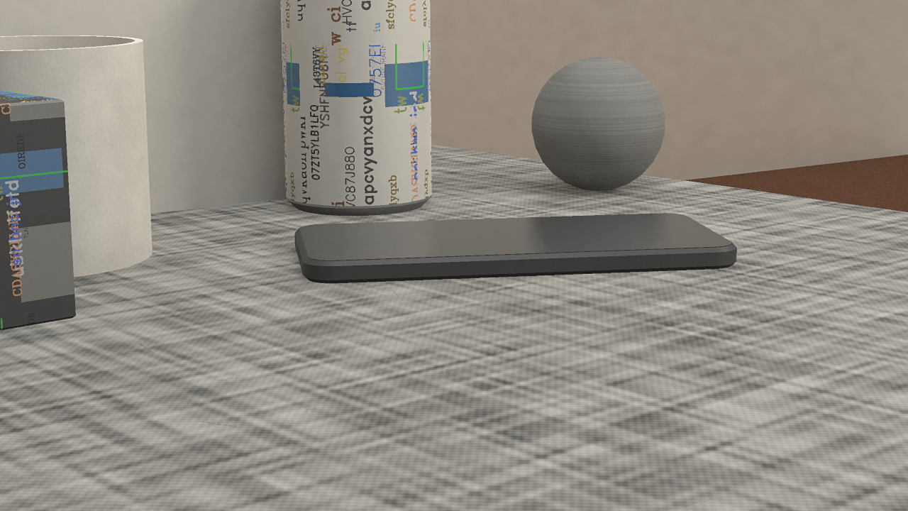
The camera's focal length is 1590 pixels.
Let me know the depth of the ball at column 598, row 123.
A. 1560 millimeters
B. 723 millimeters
B. 723 millimeters
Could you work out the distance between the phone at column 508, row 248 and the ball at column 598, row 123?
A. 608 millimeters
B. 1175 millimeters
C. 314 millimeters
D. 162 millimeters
D. 162 millimeters
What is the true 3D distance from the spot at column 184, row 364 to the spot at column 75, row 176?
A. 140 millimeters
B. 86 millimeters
A. 140 millimeters
